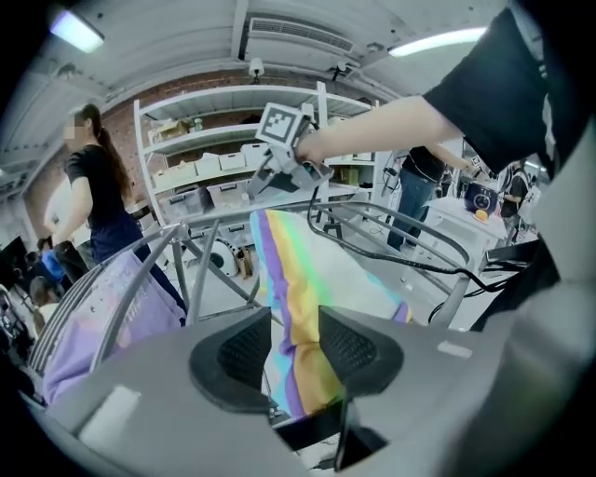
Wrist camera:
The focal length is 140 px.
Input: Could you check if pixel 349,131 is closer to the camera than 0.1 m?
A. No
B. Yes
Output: A
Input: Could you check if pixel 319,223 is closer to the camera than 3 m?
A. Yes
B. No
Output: A
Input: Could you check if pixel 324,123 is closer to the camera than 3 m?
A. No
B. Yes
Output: B
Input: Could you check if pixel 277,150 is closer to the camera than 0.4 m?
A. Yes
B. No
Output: A
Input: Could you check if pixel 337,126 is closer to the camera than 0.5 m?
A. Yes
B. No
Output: A
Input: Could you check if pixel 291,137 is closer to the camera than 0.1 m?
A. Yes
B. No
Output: B
